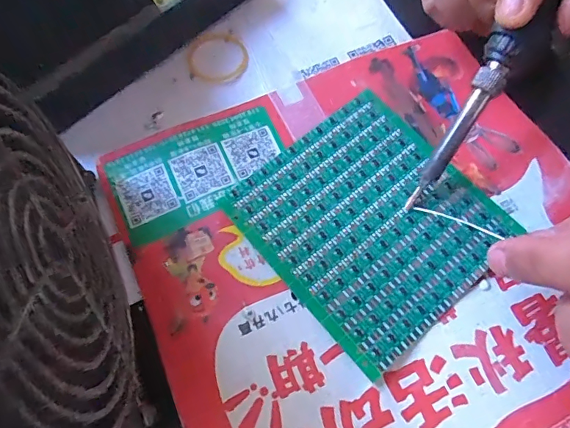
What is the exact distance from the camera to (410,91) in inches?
8.80

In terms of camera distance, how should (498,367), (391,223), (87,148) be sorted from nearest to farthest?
(498,367)
(391,223)
(87,148)

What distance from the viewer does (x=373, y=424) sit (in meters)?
0.169

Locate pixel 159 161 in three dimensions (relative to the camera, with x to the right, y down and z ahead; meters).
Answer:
(-0.059, -0.025, 0.209)

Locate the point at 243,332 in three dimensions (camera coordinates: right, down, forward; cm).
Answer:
(-1.7, 4.7, 17.8)

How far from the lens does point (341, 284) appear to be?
18.5cm

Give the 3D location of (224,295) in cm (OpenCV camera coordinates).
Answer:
(-2.5, 3.4, 18.6)

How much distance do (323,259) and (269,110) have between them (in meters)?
0.081

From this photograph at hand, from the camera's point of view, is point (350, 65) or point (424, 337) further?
point (350, 65)

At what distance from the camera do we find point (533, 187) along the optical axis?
198 mm

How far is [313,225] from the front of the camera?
19.5 cm

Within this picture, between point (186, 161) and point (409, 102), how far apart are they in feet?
0.372

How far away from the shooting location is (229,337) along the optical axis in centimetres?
17.8

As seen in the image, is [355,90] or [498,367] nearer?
[498,367]

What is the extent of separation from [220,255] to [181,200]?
32 millimetres

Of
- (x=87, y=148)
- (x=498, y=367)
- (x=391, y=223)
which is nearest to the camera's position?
(x=498, y=367)

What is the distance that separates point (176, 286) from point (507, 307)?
0.139 m

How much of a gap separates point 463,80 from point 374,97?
49mm

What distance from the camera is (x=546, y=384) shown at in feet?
0.553

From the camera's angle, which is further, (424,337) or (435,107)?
(435,107)

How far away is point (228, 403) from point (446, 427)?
0.271 feet

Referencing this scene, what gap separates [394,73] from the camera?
228 mm

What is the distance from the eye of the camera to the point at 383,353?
174mm
